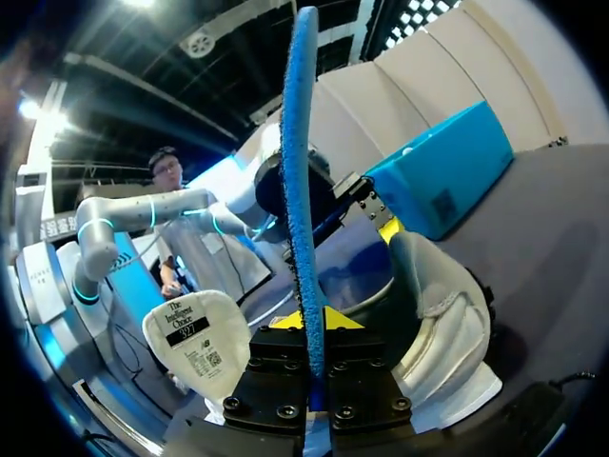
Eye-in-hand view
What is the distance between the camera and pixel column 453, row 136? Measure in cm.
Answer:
24.5 cm
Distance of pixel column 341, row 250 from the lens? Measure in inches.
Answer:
23.1 in
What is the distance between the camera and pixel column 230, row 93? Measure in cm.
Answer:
383.0 cm
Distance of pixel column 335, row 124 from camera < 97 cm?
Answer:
nope
